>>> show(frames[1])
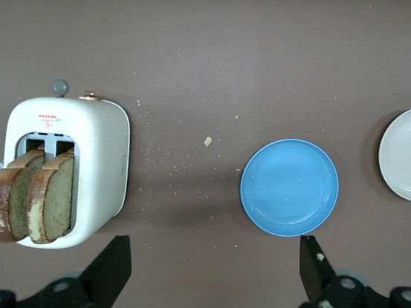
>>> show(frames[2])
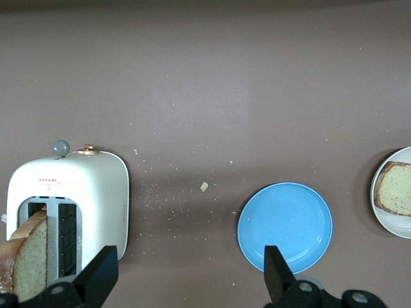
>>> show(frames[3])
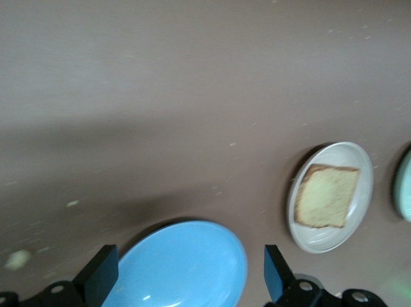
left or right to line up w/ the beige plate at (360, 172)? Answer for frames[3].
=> Right, as far as I can tell.
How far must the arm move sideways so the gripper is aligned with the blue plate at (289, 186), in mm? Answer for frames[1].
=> Maybe 123 mm right.
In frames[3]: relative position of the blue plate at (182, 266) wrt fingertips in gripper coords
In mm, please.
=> Move 24 mm left, 106 mm down and 170 mm forward.
